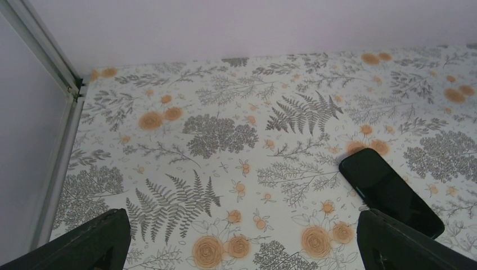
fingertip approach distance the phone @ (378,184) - 9.2 inches
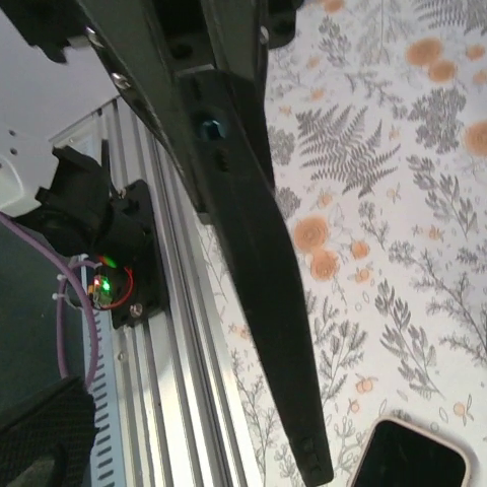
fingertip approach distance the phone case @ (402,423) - 6.7 inches
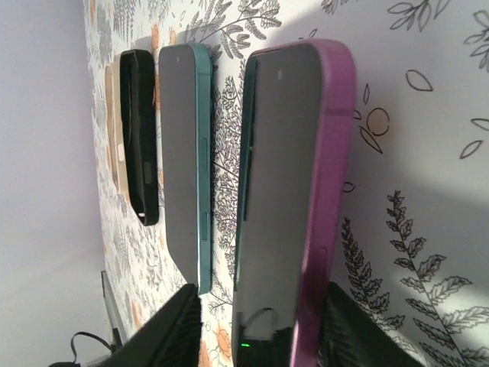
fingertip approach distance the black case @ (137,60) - 7.7 inches
